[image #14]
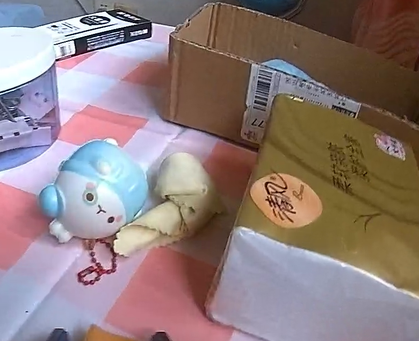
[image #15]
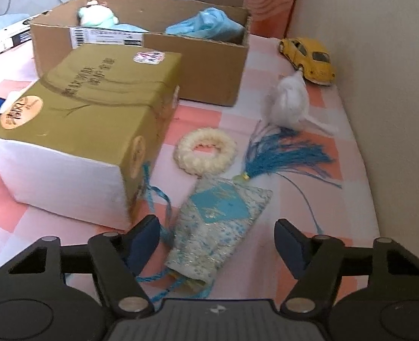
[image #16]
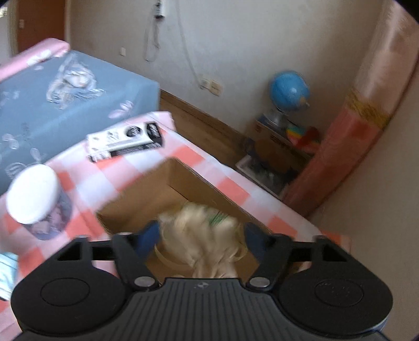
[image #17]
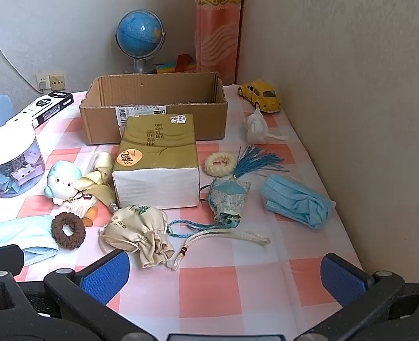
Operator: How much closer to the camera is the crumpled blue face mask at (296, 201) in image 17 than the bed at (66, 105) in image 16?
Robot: 0.243 m
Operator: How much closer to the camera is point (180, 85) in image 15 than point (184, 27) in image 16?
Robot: 0.768 m
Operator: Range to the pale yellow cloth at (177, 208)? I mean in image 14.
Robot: 0.208 m
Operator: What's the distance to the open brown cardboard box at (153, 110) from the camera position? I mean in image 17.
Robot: 0.426 m
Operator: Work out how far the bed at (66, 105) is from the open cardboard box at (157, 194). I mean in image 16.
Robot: 0.616 m
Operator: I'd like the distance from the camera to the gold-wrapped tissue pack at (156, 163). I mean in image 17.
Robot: 0.320 m
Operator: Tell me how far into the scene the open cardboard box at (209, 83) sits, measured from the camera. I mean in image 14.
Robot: 0.273 m
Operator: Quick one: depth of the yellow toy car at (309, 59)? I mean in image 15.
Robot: 0.319 m
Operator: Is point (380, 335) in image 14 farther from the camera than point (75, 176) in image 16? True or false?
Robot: False
